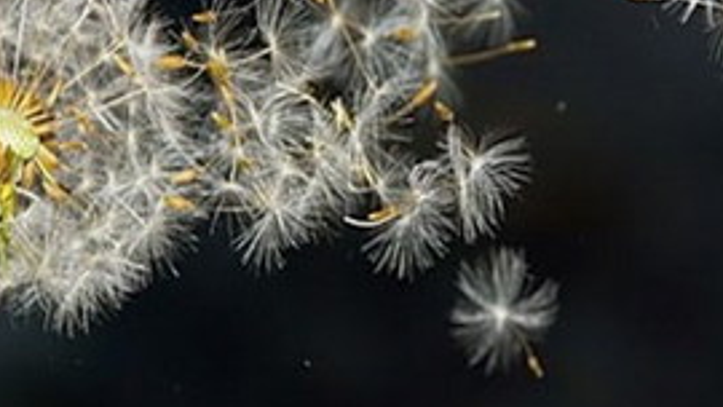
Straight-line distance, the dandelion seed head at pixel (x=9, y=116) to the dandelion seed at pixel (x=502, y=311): 63 mm.
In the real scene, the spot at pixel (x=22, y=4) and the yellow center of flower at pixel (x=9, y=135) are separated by 15 mm, point to point.
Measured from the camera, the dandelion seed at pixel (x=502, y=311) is 291 mm away.
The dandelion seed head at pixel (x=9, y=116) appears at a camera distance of 267 mm.
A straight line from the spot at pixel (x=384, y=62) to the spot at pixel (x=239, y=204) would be 23 mm long.
